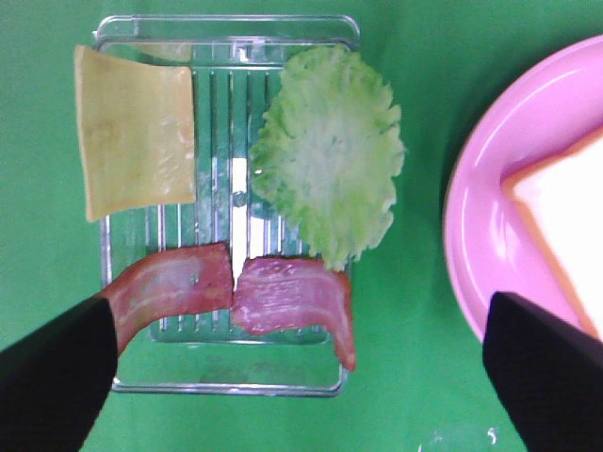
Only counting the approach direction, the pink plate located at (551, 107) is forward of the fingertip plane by 17.1cm.
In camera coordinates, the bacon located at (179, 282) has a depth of 29.4cm.
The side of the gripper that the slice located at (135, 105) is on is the left.
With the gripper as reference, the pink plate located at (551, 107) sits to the right.
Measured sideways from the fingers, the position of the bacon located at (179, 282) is 7.4cm left.
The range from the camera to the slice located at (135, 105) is 26.0cm.
